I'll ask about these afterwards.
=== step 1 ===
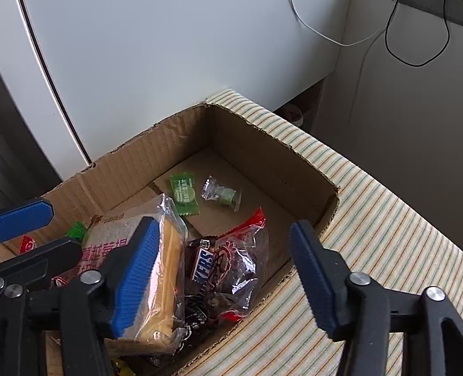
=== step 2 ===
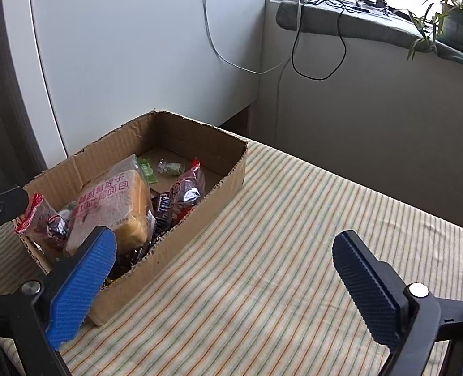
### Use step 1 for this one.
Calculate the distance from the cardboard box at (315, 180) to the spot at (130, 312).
18.5 cm

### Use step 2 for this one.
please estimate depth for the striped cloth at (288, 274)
27.8 cm

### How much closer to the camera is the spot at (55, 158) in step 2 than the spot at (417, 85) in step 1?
14.0 cm

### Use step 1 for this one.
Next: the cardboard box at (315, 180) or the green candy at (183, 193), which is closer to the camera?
The cardboard box

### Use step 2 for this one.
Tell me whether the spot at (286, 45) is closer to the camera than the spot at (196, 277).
No

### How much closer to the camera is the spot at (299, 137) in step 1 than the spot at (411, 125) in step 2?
28.0 cm

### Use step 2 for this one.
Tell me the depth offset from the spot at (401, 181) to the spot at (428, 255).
-42.5 cm

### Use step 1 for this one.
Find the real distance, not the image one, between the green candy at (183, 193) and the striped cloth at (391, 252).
21.8 cm

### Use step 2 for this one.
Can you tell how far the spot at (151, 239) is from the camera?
24.9 cm

